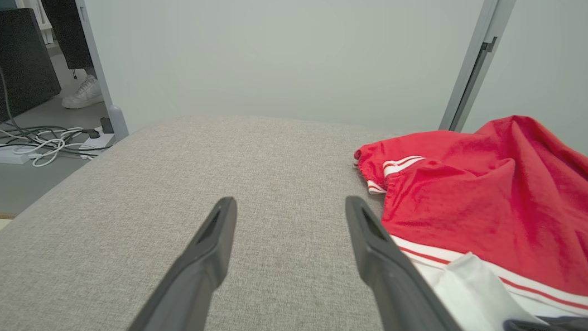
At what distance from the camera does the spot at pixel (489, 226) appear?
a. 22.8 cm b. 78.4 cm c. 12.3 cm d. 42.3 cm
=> a.
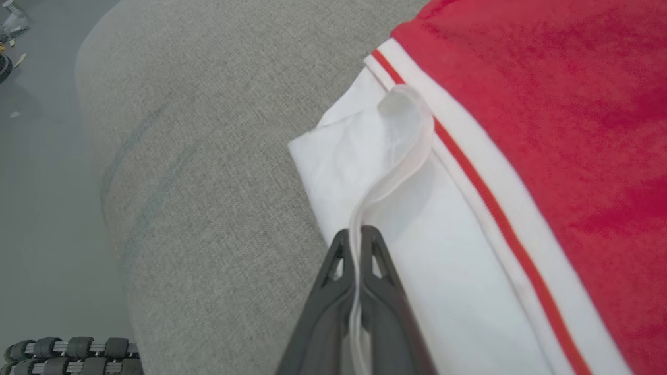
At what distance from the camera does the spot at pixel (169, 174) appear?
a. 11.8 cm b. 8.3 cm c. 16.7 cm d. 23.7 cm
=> c.
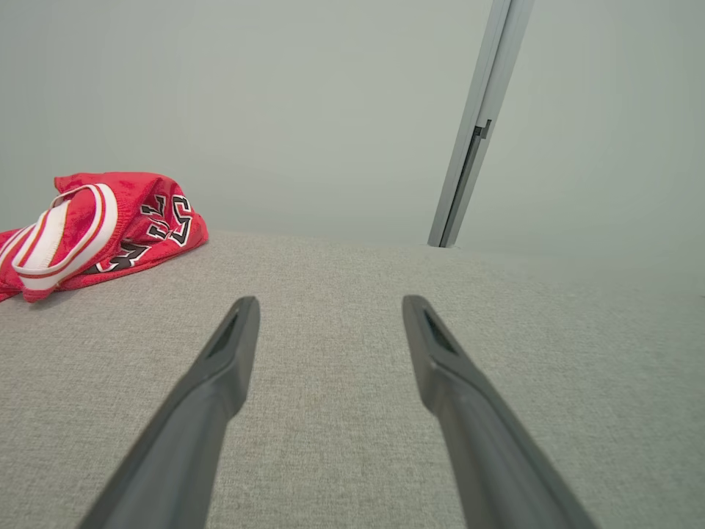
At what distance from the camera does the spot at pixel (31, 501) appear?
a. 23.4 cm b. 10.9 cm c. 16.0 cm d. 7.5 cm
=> c.
